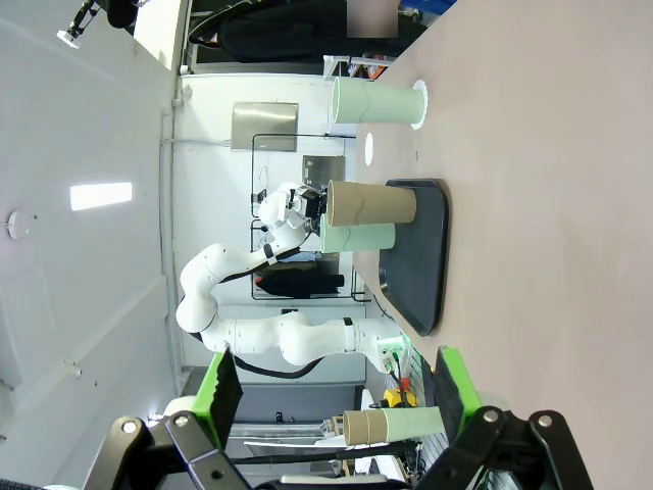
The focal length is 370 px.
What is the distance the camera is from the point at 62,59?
1.689 metres

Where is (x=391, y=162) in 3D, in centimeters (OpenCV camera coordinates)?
(13.8, -21.4, 83.5)

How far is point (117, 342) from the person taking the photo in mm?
2807

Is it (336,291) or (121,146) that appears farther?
(336,291)

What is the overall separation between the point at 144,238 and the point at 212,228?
960 mm

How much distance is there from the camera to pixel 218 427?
109 millimetres

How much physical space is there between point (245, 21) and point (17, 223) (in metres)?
1.795

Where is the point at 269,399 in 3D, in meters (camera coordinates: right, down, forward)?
(-0.896, 2.096, 5.049)

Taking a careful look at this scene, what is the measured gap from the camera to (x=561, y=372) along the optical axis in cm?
28.4

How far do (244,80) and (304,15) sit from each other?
7.876 ft

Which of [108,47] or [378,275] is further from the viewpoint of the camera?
[108,47]

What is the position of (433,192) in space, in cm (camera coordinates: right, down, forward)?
(16.4, -10.1, 57.6)

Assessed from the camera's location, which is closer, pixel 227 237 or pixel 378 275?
pixel 378 275

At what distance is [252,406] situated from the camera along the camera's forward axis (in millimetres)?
5043

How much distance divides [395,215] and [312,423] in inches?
204.47

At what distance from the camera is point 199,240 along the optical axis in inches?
169.81

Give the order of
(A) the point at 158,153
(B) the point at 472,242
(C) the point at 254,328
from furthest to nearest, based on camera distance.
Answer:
(A) the point at 158,153 → (C) the point at 254,328 → (B) the point at 472,242

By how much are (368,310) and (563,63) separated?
13.914 ft

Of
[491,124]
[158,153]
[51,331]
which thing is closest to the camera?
[491,124]

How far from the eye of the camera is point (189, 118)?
13.474 feet

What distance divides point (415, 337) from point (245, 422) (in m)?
5.198

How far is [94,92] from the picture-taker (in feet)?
7.223

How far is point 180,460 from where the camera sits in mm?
90
